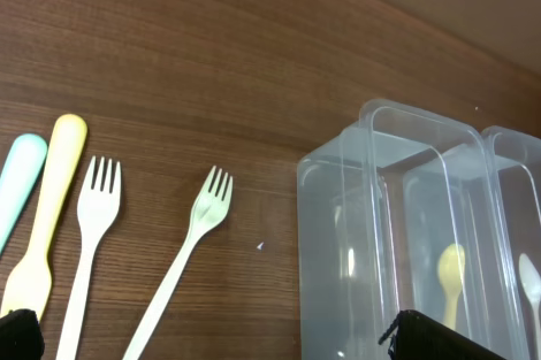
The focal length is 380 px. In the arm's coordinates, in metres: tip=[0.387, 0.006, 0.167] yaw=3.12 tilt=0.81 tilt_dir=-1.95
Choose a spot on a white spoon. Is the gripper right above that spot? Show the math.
White spoon: pixel (532, 282)
Spot straight below the gripper: (126, 314)
Offset right in the image: about 0.397 m
Offset up in the image: about 0.030 m
Image right, in the arm's axes = (cos(yaw), sin(yaw)) = (cos(3.12), sin(3.12)) = (-1.000, 0.022)
Image up, in the arm's axes = (-sin(yaw), cos(yaw)) = (-0.022, -1.000)
Move = offset right * image right + offset up * image up = 0.397 * (-1.000, 0.022) + 0.030 * (-0.022, -1.000) = (-0.398, -0.021) m
Target = tip + move = (0.387, 0.006) + (-0.398, -0.021) = (-0.011, -0.015) m
Length of the move = sqrt((-0.398)^2 + (-0.021)^2) = 0.399 m
Lined up (within 0.02 m)? 0.399 >= 0.02, so no
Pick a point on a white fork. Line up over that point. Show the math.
White fork: pixel (210, 211)
Spot straight below the gripper: (126, 314)
Offset right in the image: about 0.055 m
Offset up in the image: about 0.076 m
Image right, in the arm's axes = (cos(yaw), sin(yaw)) = (cos(3.12), sin(3.12)) = (-1.000, 0.022)
Image up, in the arm's axes = (-sin(yaw), cos(yaw)) = (-0.022, -1.000)
Move = offset right * image right + offset up * image up = 0.055 * (-1.000, 0.022) + 0.076 * (-0.022, -1.000) = (-0.057, -0.075) m
Target = tip + move = (0.387, 0.006) + (-0.057, -0.075) = (0.330, -0.069) m
Length of the move = sqrt((-0.057)^2 + (-0.075)^2) = 0.094 m
Already lined up (within 0.02 m)? 0.094 >= 0.02, so no
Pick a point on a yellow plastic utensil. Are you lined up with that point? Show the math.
Yellow plastic utensil: pixel (30, 280)
Spot straight below the gripper: (126, 314)
Offset right in the image: about -0.062 m
Offset up in the image: about 0.021 m
Image right, in the arm's axes = (cos(yaw), sin(yaw)) = (cos(3.12), sin(3.12)) = (-1.000, 0.022)
Image up, in the arm's axes = (-sin(yaw), cos(yaw)) = (-0.022, -1.000)
Move = offset right * image right + offset up * image up = -0.062 * (-1.000, 0.022) + 0.021 * (-0.022, -1.000) = (0.062, -0.022) m
Target = tip + move = (0.387, 0.006) + (0.062, -0.022) = (0.449, -0.016) m
Length of the move = sqrt(0.062^2 + (-0.022)^2) = 0.066 m
Lined up (within 0.02 m)? 0.066 >= 0.02, so no
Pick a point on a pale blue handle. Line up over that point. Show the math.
Pale blue handle: pixel (25, 160)
Spot straight below the gripper: (126, 314)
Offset right in the image: about -0.075 m
Offset up in the image: about 0.098 m
Image right, in the arm's axes = (cos(yaw), sin(yaw)) = (cos(3.12), sin(3.12)) = (-1.000, 0.022)
Image up, in the arm's axes = (-sin(yaw), cos(yaw)) = (-0.022, -1.000)
Move = offset right * image right + offset up * image up = -0.075 * (-1.000, 0.022) + 0.098 * (-0.022, -1.000) = (0.073, -0.100) m
Target = tip + move = (0.387, 0.006) + (0.073, -0.100) = (0.460, -0.094) m
Length of the move = sqrt(0.073^2 + (-0.100)^2) = 0.124 m
Already lined up (within 0.02 m)? 0.124 >= 0.02, so no
